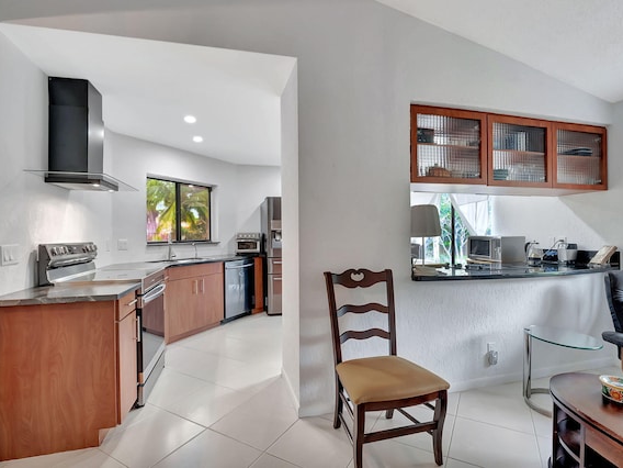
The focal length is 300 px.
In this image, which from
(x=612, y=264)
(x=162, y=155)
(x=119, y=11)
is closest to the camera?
(x=119, y=11)

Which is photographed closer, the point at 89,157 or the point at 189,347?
the point at 89,157

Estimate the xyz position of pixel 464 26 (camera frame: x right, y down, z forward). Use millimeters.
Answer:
(1133, -1530, 2214)

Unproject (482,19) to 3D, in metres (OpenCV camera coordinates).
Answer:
(1.21, -1.52, 2.12)

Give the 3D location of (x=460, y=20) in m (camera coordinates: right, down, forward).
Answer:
(1.07, -1.54, 2.16)

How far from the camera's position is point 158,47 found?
190cm

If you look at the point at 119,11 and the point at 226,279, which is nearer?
the point at 119,11

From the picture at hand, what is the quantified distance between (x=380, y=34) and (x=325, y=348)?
2253mm

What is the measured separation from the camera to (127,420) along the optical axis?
1.96 m

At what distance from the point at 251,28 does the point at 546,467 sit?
303 centimetres

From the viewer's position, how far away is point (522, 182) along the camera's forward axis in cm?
253

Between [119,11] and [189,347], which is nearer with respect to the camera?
[119,11]

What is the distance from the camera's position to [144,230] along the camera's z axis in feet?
12.1

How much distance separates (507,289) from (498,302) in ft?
0.44

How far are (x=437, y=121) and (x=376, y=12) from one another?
898 millimetres

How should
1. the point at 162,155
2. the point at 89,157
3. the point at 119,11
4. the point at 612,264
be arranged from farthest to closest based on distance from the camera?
the point at 162,155 → the point at 612,264 → the point at 89,157 → the point at 119,11

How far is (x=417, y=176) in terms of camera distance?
2.27 meters

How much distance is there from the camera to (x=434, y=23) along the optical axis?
7.35 feet

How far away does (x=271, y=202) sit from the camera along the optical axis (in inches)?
183

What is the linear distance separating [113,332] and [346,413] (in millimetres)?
1545

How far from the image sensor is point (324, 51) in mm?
2048

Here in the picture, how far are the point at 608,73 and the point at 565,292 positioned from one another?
1816 mm

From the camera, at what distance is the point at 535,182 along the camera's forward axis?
2.60m
